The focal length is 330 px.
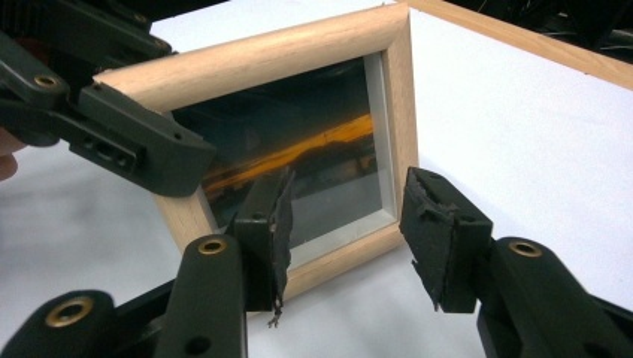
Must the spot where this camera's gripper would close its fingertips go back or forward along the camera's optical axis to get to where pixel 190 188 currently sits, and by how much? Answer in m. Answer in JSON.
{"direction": "back", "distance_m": 0.020}

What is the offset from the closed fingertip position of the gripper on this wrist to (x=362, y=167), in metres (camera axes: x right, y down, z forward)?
(0.014, -0.012, 0.049)

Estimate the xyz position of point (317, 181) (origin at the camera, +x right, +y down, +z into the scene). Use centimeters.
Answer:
(0.1, 0.1, 15.4)

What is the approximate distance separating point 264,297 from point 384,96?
0.10 m

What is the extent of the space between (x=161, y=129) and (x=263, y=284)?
45 millimetres

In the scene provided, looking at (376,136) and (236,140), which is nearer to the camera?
(236,140)

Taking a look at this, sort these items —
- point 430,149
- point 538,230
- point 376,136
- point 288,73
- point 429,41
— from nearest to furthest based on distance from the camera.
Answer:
point 288,73 → point 376,136 → point 538,230 → point 430,149 → point 429,41

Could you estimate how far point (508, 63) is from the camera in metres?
0.32

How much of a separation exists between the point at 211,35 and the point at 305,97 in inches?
12.62

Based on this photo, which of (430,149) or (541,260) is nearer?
(541,260)

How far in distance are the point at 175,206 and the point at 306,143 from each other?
58mm

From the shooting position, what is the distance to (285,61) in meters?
0.10

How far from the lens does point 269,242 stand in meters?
0.07

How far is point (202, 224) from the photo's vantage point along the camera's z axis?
0.381 ft

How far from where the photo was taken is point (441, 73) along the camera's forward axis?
12.34 inches

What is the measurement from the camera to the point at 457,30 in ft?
1.23

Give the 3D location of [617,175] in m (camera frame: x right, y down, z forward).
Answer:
(0.208, -0.002, 0.223)

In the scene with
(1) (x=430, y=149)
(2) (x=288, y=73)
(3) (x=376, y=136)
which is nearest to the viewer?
(2) (x=288, y=73)

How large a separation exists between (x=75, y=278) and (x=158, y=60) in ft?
0.52

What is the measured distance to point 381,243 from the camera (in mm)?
171

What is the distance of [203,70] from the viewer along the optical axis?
9.2 cm

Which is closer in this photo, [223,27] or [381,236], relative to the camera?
[381,236]

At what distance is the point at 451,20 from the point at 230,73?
0.44 metres

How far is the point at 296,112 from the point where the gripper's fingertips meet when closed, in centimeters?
3.7

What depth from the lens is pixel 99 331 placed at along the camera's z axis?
0.165 ft

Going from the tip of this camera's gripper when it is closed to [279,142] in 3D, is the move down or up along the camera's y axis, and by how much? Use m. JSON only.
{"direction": "up", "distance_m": 0.021}

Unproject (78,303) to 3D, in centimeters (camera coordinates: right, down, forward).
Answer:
(-4.1, 2.2, 5.6)
